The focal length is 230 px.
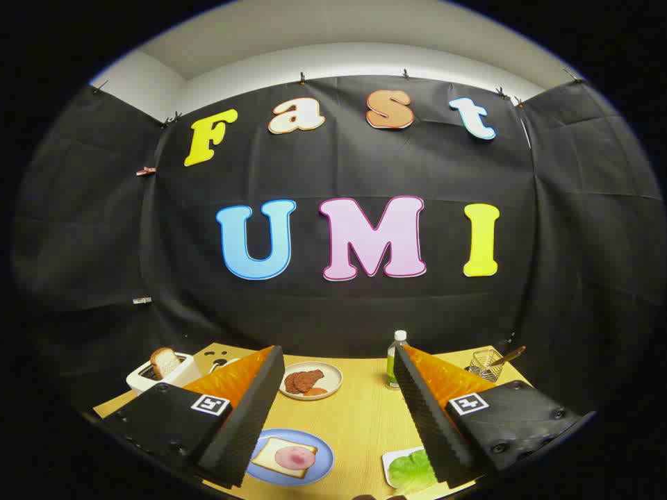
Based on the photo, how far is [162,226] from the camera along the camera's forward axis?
0.847 metres

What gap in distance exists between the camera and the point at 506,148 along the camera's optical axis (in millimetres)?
664

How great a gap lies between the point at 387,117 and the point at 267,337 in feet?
3.527

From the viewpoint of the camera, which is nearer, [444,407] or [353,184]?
[444,407]

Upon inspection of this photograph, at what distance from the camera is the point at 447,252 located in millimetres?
712

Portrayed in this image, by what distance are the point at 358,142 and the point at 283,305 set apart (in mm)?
719

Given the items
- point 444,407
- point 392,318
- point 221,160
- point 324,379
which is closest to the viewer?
point 444,407

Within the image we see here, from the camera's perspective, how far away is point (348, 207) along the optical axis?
2.423ft

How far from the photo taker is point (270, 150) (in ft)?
2.534

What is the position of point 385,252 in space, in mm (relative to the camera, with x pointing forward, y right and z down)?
(733, 169, 8)

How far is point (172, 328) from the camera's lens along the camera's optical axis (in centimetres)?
83.8

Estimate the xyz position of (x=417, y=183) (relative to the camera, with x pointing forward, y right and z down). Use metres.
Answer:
(0.715, 0.286, -0.264)

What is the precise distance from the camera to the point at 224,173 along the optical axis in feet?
2.629

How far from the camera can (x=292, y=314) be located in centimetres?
77.2

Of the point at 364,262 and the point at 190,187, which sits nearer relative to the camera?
the point at 364,262

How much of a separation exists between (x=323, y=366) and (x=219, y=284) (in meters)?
0.528

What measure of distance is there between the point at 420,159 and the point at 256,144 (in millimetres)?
630
